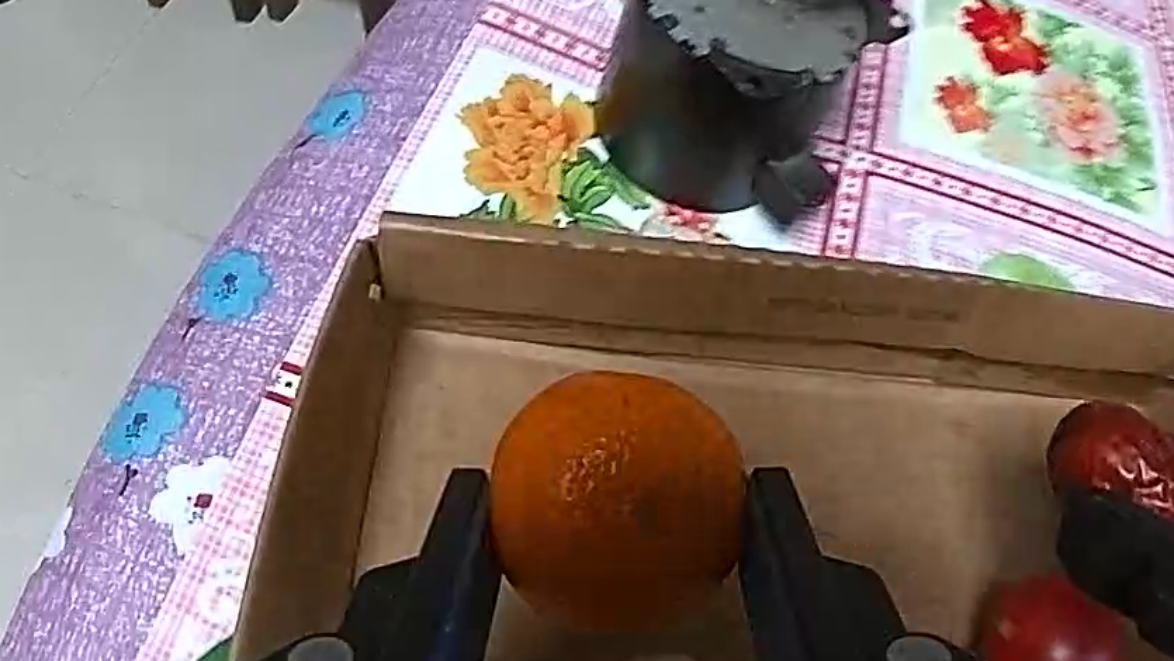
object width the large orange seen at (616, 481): 3.3 cm
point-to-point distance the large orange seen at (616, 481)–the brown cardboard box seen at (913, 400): 11.3 cm
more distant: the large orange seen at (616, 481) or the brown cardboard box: the brown cardboard box
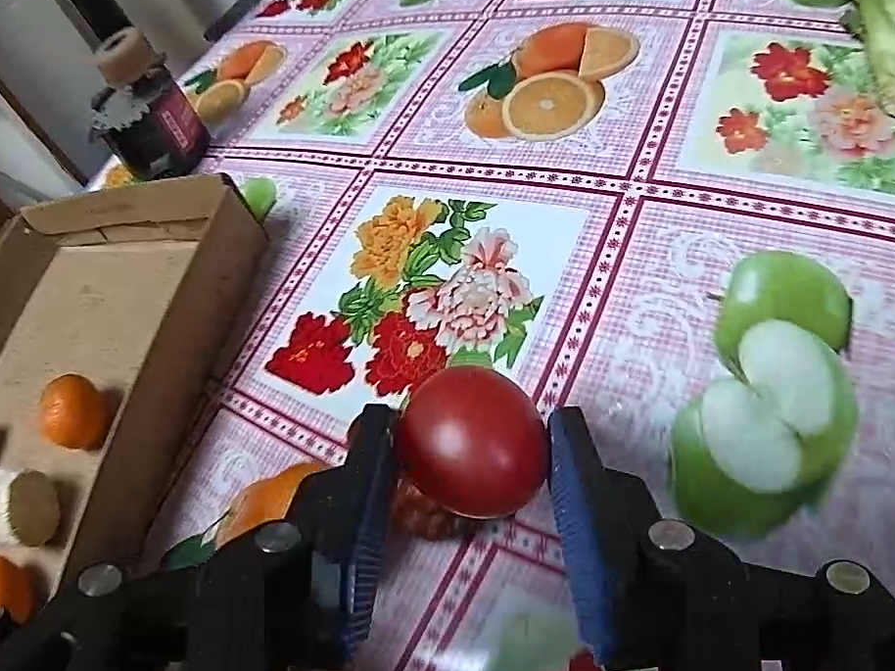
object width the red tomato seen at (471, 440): 2.9 cm
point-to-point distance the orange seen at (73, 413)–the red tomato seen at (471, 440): 18.9 cm
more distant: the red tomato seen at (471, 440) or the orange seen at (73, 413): the orange
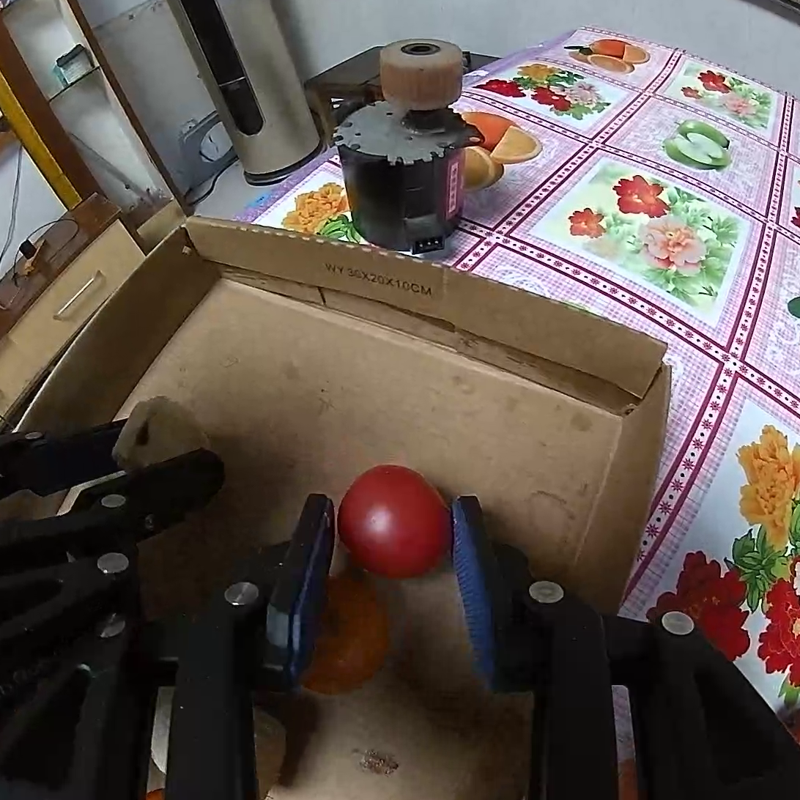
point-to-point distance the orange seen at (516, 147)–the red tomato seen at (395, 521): 23.8 cm
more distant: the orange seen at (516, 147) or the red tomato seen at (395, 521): the orange
